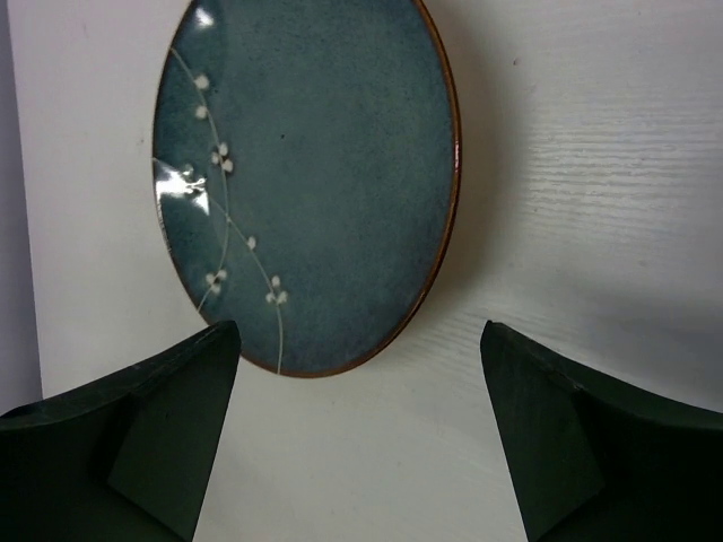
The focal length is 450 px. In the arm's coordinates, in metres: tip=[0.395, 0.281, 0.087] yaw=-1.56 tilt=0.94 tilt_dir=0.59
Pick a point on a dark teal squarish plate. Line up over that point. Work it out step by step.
Dark teal squarish plate: pixel (307, 127)
Going straight down, the gripper lands at: (416, 311)
Offset right in the image ≈ -0.071 m
Offset up in the image ≈ 0.084 m
Image right, in the arm's axes = (cos(yaw), sin(yaw)) = (cos(-1.56), sin(-1.56)) = (0.011, -1.000)
Image up, in the arm's axes = (-sin(yaw), cos(yaw)) = (1.000, 0.011)
Move = offset right × image right + offset up × image up = -0.071 × (0.011, -1.000) + 0.084 × (1.000, 0.011) = (0.083, 0.072) m
New position = tip + move = (0.395, 0.281) + (0.083, 0.072) = (0.478, 0.353) m
Length of the move = √(0.083² + 0.072²) = 0.110 m
Lined up to begin with (within 0.02 m)? 0.110 ≥ 0.02, so no
